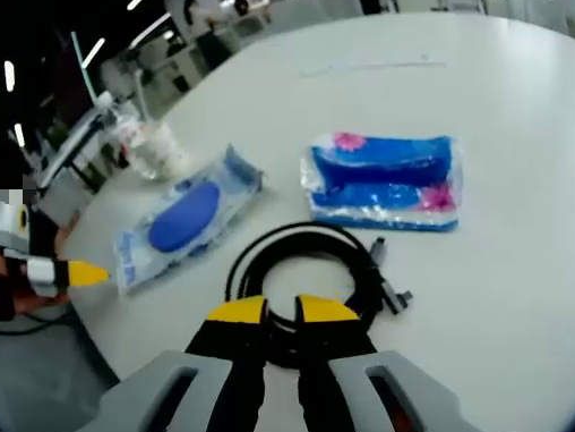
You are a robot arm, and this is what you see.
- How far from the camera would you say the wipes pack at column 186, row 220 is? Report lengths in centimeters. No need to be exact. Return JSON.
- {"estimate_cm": 26}
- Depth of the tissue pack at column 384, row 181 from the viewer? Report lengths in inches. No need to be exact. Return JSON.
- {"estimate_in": 8}
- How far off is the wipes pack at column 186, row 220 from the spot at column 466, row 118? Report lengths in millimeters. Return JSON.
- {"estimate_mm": 351}
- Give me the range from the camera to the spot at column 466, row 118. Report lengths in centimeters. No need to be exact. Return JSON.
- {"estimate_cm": 21}
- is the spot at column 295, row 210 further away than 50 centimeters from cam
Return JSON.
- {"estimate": false}
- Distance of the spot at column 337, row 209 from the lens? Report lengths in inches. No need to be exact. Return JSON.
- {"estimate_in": 8}
